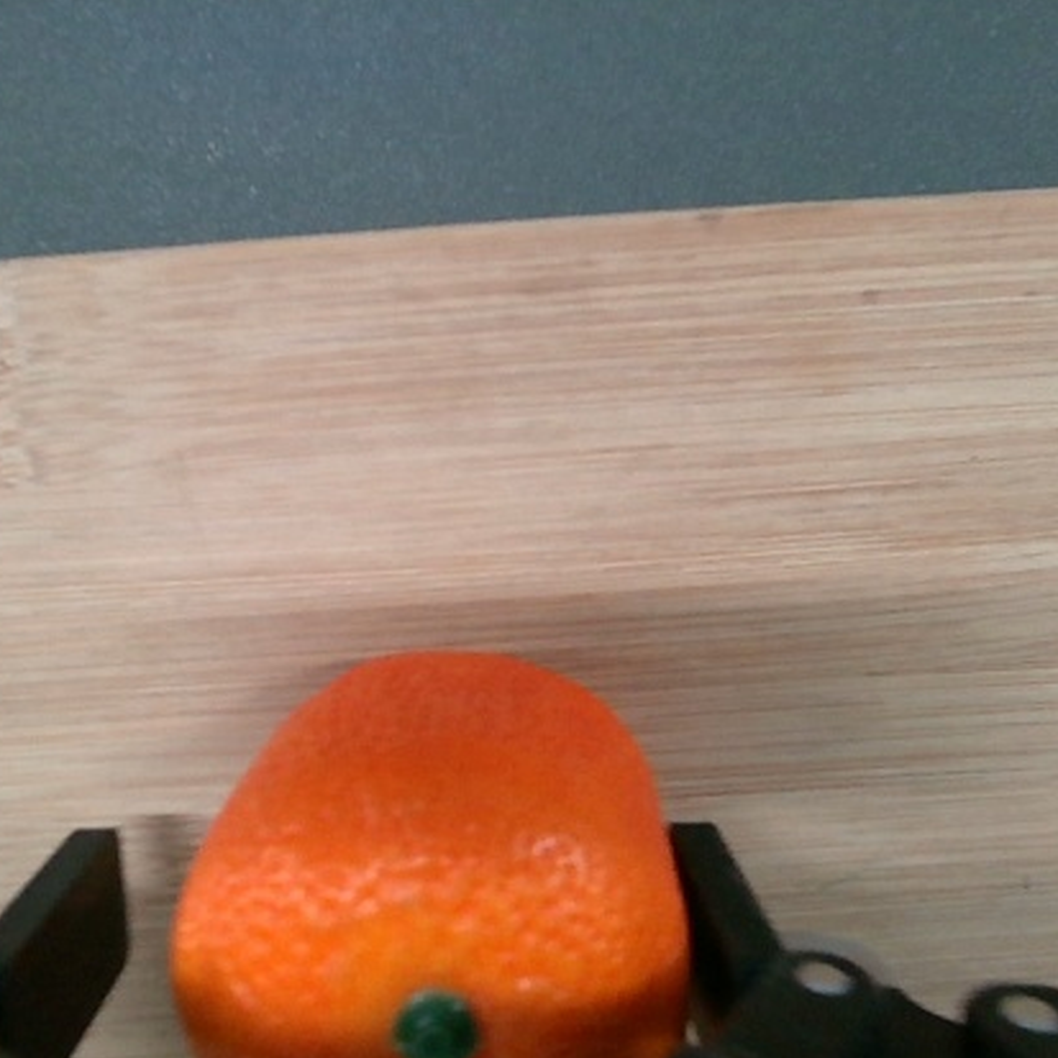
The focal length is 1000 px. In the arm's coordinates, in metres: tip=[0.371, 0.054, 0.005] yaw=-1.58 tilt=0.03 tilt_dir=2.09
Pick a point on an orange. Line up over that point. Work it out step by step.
Orange: pixel (434, 920)
Spot straight below the gripper: (399, 895)
Offset right in the image ≈ 0.010 m
Offset up in the image ≈ 0.025 m, ignoring height (the point only appears below the landing spot because of the viewpoint)
Image right, in the arm's axes = (cos(yaw), sin(yaw)) = (cos(-1.58), sin(-1.58)) = (-0.009, -1.000)
Image up, in the arm's axes = (-sin(yaw), cos(yaw)) = (1.000, -0.009)
Move = offset right × image right + offset up × image up = 0.010 × (-0.009, -1.000) + 0.025 × (1.000, -0.009) = (0.025, -0.010) m
New position = tip + move = (0.371, 0.054) + (0.025, -0.010) = (0.396, 0.044) m
Distance to move = √(0.025² + (-0.010)²) = 0.027 m
Lined up already (within 0.02 m)? 0.027 ≥ 0.02, so no
